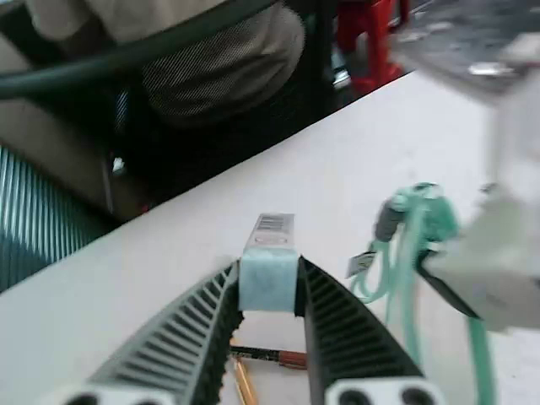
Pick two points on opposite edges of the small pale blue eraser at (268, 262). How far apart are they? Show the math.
True size ≈ 1.8 cm
Edge pixels: (241, 261), (298, 264)
Size in pixels = √((298 − 241)² + (264 − 261)²) = 57 px
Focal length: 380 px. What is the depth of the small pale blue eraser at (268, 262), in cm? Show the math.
Depth = focal length × true size / size in pixels = 380 × 1.8 / 57 = 12.0 cm
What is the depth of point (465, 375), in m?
0.33
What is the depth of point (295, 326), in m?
0.41
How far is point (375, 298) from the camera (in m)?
0.39
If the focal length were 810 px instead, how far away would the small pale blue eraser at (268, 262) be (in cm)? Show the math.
Depth = focal length × true size / size in pixels = 810 × 1.8 / 57 = 25.6 cm
